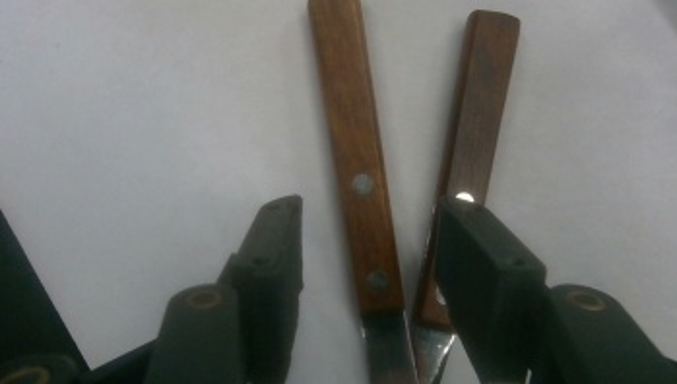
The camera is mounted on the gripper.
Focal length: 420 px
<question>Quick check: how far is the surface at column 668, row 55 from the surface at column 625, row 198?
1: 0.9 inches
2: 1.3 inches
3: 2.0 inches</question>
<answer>3: 2.0 inches</answer>
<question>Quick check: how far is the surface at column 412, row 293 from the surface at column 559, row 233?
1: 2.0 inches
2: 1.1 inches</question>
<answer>1: 2.0 inches</answer>
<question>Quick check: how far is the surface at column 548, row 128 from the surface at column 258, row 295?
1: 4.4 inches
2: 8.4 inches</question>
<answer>1: 4.4 inches</answer>
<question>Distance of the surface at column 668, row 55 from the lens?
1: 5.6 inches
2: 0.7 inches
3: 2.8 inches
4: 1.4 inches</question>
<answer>1: 5.6 inches</answer>
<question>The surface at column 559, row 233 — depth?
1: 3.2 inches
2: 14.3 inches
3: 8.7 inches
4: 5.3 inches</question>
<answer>4: 5.3 inches</answer>
